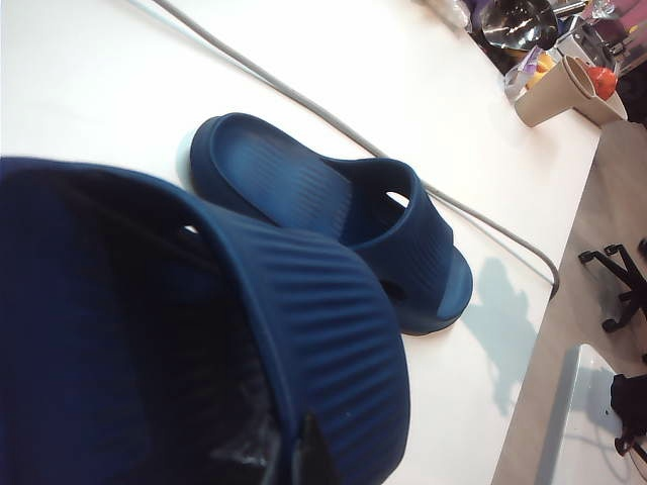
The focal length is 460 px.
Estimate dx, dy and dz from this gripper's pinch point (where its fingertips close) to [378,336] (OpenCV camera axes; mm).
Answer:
(23, -11, 37)

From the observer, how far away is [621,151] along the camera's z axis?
344.1 cm

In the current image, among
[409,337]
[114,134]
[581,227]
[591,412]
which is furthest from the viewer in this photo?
[581,227]

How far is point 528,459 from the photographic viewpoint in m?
0.490

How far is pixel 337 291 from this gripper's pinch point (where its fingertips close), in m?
0.041

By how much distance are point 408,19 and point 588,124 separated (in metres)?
0.531

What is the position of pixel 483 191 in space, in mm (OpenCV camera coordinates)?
(197, -68, 598)

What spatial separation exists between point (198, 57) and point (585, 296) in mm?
2246

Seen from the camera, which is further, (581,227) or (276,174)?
(581,227)

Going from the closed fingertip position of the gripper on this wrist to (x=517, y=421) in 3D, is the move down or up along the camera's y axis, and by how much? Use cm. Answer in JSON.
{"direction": "down", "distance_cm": 15.3}

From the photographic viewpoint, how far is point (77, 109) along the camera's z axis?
1.029 feet

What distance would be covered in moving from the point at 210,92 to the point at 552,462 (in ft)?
1.605

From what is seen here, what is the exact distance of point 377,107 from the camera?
0.533m

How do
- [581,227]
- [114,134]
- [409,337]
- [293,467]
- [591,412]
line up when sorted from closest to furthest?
1. [293,467]
2. [114,134]
3. [409,337]
4. [591,412]
5. [581,227]

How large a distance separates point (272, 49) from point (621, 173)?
344.9 cm

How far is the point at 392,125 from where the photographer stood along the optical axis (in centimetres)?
53.5

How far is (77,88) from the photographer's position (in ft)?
1.051

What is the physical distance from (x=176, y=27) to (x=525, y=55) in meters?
0.623

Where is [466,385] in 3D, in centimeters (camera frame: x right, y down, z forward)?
(12.5, 13.2, 42.7)

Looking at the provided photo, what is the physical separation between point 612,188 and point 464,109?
2.798 metres

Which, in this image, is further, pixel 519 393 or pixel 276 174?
pixel 519 393

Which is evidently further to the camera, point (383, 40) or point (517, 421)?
point (383, 40)

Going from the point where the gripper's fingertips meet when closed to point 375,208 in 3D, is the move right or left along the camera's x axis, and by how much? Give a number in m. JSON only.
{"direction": "right", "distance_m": 0.048}

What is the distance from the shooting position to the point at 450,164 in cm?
57.5

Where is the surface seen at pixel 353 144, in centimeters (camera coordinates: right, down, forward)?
(2.2, -10.3, 47.7)

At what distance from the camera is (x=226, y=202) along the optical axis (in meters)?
0.329

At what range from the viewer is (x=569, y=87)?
0.694 metres
